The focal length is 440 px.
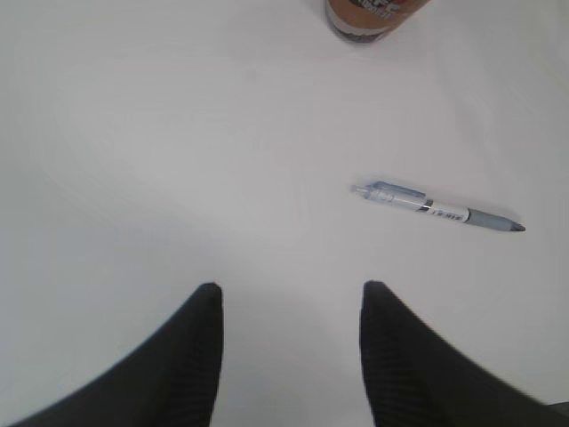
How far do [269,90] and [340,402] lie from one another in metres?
0.22

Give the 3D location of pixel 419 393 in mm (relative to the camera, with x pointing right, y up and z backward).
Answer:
(23, -33, -75)

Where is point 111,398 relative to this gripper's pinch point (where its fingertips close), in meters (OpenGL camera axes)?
(-0.029, 0.001, 0.052)

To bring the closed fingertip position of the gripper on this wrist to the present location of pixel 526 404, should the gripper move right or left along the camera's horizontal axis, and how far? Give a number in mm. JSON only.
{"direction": "right", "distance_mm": 34}

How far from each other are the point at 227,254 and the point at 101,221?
0.08 metres

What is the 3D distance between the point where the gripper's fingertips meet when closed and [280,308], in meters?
0.18

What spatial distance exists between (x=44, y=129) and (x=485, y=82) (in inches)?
12.29

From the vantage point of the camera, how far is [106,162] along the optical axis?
0.27 meters

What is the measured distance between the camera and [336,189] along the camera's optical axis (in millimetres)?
309

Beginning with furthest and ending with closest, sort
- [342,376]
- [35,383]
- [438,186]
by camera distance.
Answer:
[438,186], [342,376], [35,383]

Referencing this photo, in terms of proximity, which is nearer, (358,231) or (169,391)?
(169,391)

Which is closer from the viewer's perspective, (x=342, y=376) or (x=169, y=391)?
(x=169, y=391)

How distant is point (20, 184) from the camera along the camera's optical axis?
10.28 inches

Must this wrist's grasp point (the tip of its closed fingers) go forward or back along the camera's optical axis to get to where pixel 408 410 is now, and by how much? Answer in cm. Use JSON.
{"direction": "back", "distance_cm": 4.0}

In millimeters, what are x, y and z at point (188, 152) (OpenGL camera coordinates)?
(-62, 30, -285)

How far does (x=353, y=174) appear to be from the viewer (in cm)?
31.2

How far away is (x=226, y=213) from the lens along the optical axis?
0.951ft

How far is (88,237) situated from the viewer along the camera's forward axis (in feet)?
0.88

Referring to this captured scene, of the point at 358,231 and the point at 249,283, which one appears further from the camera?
the point at 358,231

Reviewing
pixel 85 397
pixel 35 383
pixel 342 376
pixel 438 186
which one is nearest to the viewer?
pixel 85 397

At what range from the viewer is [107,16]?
10.80 inches

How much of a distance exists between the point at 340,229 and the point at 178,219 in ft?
0.37

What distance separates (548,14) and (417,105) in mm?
141

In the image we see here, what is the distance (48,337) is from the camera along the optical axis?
10.36 inches

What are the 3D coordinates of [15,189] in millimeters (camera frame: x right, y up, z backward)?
(-159, 5, -260)

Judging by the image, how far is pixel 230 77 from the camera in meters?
0.29

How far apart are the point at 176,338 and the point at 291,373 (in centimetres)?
23.0
